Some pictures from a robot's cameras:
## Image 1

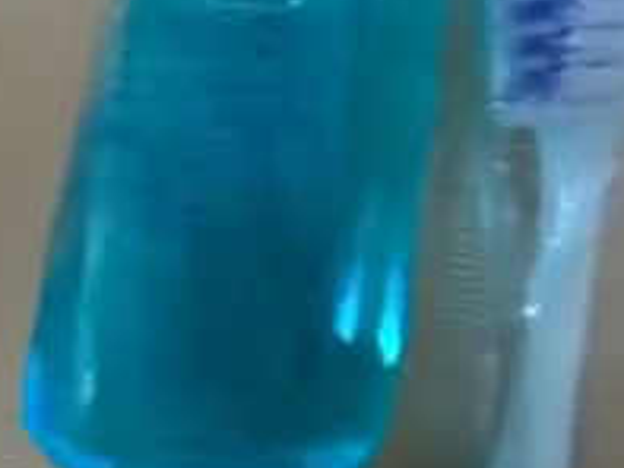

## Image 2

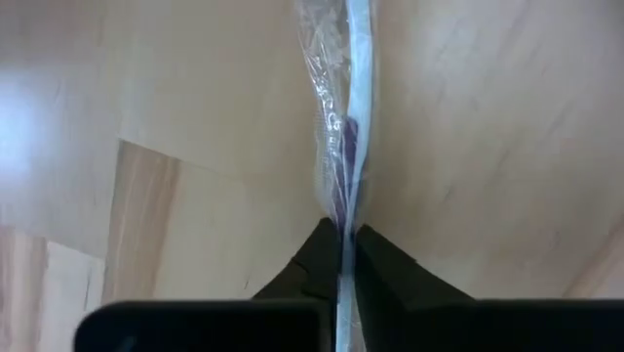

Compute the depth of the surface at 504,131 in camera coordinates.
It's roughly 85 millimetres from the lens.

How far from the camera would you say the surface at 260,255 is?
Estimated at 109 millimetres.

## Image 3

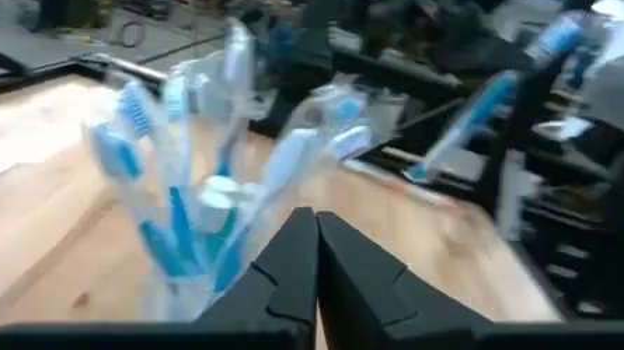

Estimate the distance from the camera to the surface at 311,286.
It's roughly 70 millimetres from the lens.

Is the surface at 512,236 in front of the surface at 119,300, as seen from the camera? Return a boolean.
False

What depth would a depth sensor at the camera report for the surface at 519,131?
Maybe 746 millimetres.

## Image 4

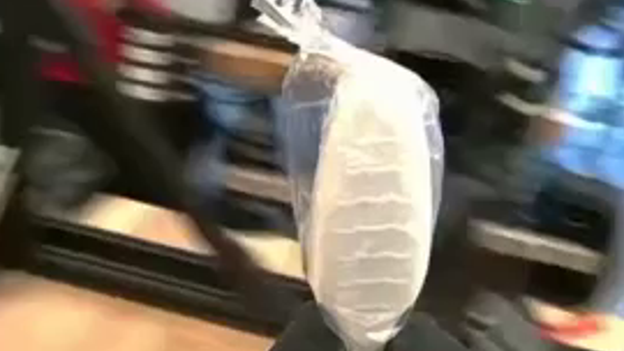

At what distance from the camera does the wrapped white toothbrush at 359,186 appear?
About 92 millimetres from the camera.

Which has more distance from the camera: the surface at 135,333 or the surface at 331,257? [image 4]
The surface at 135,333, by depth.

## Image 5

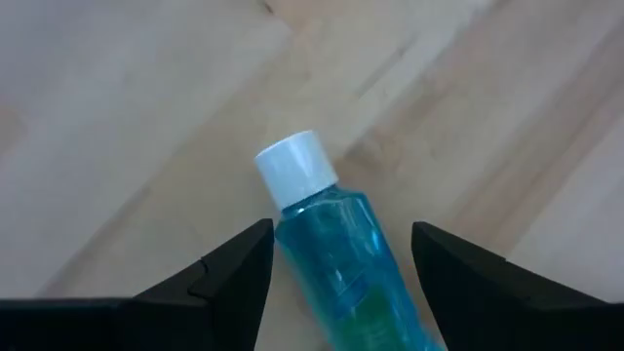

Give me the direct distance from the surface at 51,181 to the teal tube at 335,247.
About 106 millimetres apart.

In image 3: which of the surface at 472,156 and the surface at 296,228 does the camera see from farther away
The more distant is the surface at 472,156.

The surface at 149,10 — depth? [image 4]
About 1825 millimetres.

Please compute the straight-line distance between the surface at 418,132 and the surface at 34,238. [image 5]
About 148 millimetres, straight-line.

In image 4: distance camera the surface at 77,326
Roughly 557 millimetres.

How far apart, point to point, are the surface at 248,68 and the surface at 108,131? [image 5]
Around 56 millimetres, point to point.

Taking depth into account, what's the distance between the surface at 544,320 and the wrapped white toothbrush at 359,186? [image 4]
Somewhere around 551 millimetres.

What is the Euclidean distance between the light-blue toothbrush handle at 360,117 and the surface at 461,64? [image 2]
Roughly 29 millimetres in a straight line.

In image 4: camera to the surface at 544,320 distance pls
Close to 600 millimetres.

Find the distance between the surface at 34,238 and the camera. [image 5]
Depth: 113 millimetres.

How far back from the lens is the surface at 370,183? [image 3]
540 millimetres.

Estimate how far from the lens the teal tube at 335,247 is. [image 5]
That's 102 millimetres.

